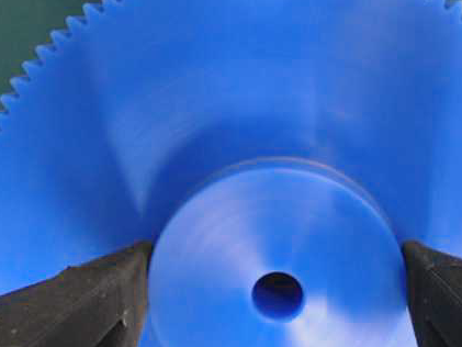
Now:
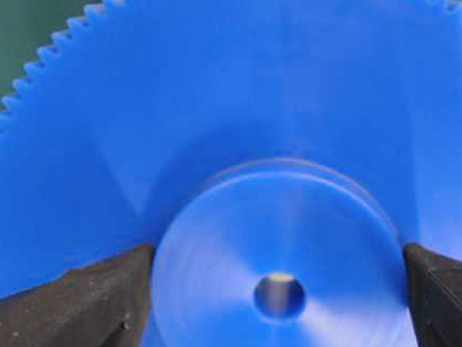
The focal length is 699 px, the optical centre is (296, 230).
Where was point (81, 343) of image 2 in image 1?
on the gripper
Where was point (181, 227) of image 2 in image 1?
moved
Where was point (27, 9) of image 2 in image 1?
out of view
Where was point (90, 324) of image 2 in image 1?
on the gripper
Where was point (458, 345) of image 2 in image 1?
on the gripper
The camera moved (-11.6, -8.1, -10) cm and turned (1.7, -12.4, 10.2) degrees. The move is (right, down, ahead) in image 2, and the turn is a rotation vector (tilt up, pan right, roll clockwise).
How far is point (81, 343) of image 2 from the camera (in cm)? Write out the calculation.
In image 1: it moves with the camera, so can't triangulate
Depth: about 11.7 cm
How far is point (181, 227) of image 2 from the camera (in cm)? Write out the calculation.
In image 1: it moved, so can't triangulate
Depth: about 16.0 cm
